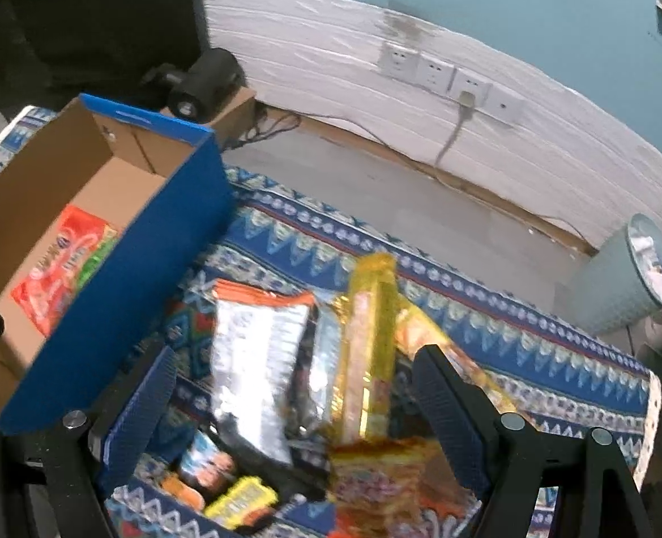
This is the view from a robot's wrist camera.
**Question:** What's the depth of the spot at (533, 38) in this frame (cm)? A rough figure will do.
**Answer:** Around 49 centimetres.

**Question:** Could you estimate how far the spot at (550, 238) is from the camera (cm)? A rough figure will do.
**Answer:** Around 87 centimetres.

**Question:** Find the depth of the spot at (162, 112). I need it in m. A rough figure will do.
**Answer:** Around 0.80 metres.

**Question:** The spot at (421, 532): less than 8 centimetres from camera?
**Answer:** No.

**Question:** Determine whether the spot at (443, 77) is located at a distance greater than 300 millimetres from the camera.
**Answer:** Yes.

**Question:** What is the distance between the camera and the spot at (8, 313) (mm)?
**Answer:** Around 282 millimetres.

